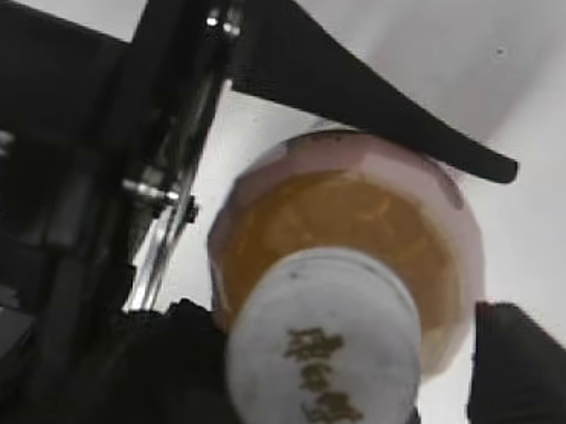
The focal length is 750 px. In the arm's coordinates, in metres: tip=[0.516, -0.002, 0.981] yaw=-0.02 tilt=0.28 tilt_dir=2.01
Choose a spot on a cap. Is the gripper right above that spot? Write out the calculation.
Cap: at (324, 354)
Going straight down, the gripper lands at: (319, 364)
Error right in the image ≈ 0.002 m
Error up in the image ≈ 0.005 m
Image right, in the arm's axes = (cos(yaw), sin(yaw)) = (cos(-0.02), sin(-0.02)) = (1.000, -0.020)
Image up, in the arm's axes = (-sin(yaw), cos(yaw)) = (0.020, 1.000)
Move = error right × image right + error up × image up = 0.002 × (1.000, -0.020) + 0.005 × (0.020, 1.000) = (0.002, 0.005) m
Target = tip + move = (0.516, -0.002) + (0.002, 0.005) = (0.518, 0.003) m
Length of the move = √(0.002² + 0.005²) = 0.005 m
Lined up (within 0.02 m)? 0.005 < 0.02, so yes
